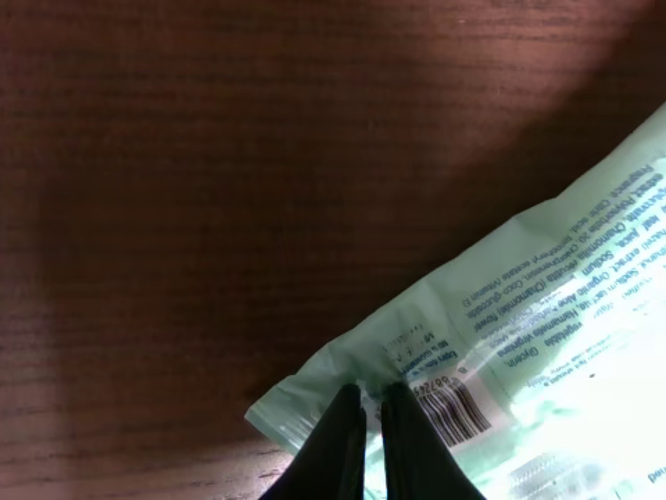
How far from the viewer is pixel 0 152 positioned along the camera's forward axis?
0.083 m

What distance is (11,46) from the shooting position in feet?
0.266

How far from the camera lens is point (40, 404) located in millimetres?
90

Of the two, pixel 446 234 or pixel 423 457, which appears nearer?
pixel 423 457

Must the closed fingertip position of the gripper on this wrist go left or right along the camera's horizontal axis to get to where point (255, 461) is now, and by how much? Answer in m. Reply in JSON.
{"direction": "left", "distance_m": 0.023}

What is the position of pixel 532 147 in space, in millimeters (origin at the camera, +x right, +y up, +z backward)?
(45, 23, -99)

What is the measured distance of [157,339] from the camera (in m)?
0.092

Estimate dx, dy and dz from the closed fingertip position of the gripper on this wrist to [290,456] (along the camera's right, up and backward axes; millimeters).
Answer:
(-16, -12, -5)

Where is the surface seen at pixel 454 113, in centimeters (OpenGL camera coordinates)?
(2.6, 2.9, -9.5)

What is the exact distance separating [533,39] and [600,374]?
2.87 inches

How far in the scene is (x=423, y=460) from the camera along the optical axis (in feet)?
0.204

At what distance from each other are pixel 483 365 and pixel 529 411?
14 mm

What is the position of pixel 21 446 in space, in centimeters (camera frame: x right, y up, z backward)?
(-6.0, -3.8, -9.1)

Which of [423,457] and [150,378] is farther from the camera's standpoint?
[150,378]

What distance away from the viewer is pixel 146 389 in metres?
0.093

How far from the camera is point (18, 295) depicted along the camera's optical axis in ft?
0.285

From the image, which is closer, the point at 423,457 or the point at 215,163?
the point at 423,457

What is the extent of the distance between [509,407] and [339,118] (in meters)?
0.068

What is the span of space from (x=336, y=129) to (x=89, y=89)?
45mm

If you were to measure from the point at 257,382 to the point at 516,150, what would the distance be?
2.99 inches

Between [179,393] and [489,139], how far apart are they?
85 mm

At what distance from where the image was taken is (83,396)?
91mm

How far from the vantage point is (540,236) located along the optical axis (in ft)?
0.288

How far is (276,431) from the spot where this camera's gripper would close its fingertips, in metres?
0.019
